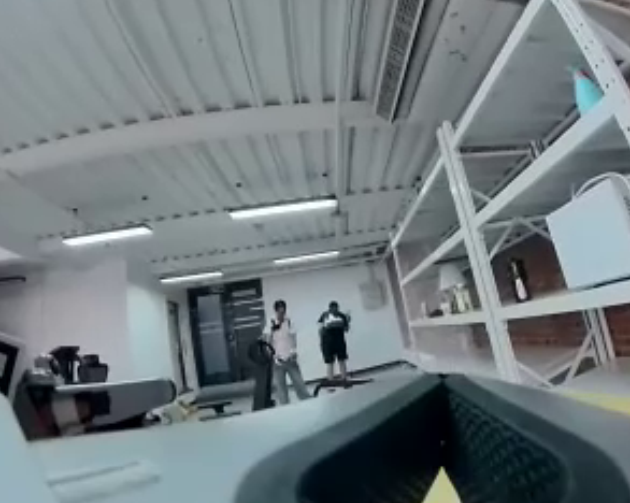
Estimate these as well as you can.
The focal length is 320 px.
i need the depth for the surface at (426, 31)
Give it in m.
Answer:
1.56
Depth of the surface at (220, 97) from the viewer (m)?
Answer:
2.47
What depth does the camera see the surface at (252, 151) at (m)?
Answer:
3.24
